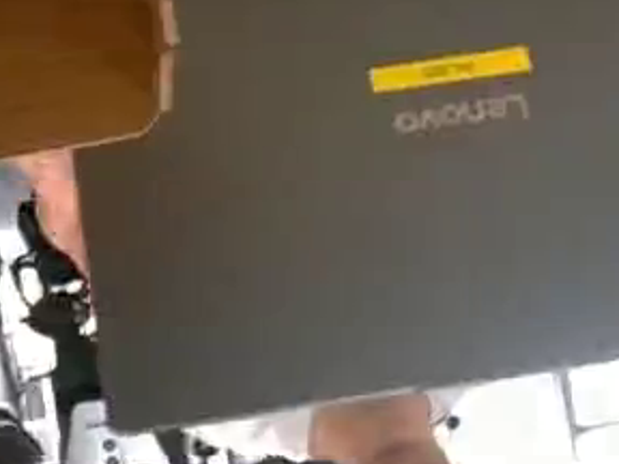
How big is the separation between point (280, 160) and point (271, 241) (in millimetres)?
39

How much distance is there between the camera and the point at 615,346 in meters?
0.41

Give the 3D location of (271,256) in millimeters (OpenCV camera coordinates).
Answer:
(-18, 11, 411)

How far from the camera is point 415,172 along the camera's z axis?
1.406ft

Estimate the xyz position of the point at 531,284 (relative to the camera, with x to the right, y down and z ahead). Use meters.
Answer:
(0.091, 0.023, 0.416)

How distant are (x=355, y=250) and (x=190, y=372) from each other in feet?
0.29

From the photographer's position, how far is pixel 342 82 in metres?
0.44

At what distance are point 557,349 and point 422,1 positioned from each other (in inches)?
6.80

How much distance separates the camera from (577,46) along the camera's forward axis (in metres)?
0.46

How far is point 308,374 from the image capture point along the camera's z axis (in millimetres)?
396

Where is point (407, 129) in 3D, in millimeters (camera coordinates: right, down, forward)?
(42, -46, 435)

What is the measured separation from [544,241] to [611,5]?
0.401ft

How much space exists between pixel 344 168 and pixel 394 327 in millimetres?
75

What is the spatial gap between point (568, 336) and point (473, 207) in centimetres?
6.7

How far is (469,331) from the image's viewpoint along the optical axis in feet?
1.33

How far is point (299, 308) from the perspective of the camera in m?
0.41

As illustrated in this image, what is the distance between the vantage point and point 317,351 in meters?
0.40

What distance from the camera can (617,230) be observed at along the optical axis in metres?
0.43
